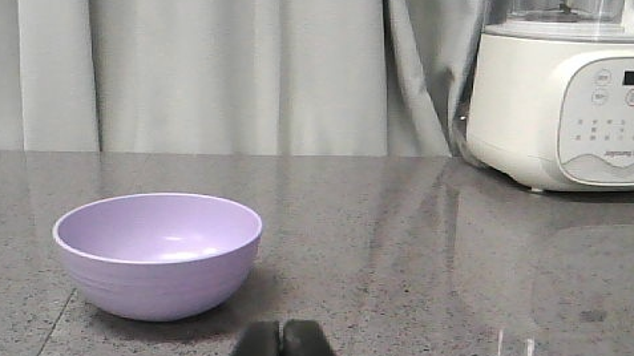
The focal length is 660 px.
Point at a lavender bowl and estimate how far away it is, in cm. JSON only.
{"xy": [166, 279], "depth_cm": 38.1}
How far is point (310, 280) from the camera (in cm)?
50.1
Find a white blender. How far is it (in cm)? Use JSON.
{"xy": [582, 105], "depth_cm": 67.4}
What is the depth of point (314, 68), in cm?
87.3
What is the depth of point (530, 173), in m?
0.729
